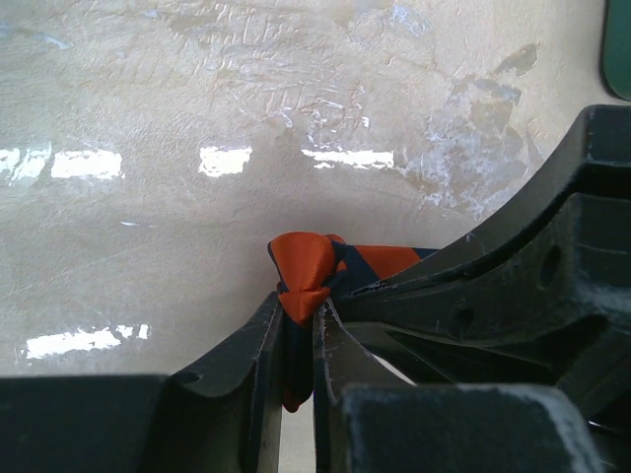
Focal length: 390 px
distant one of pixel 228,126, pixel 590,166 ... Pixel 228,126
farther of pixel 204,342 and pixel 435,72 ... Pixel 435,72
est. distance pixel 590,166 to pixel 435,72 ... 15.2 cm
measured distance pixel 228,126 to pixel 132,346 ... 10.5 cm
